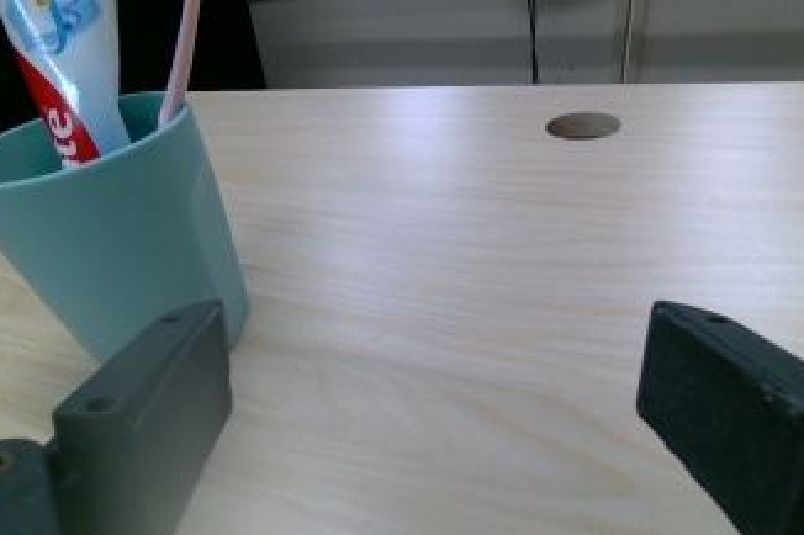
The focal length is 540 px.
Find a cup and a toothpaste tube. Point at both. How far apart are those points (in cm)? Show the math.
Cup: pixel (109, 230), depth ≈ 18.2 cm
Toothpaste tube: pixel (62, 30), depth ≈ 18.9 cm
Gap in the image plane ≈ 7.5 cm
Depth gap = 18.9 − 18.2 = 0.7 cm
Total distance = √(gap in the image plane² + depth gap²) = √(7.5² + 0.7²) = 7.5 cm
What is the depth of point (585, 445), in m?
0.175
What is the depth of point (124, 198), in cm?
18.0
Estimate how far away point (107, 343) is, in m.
0.213
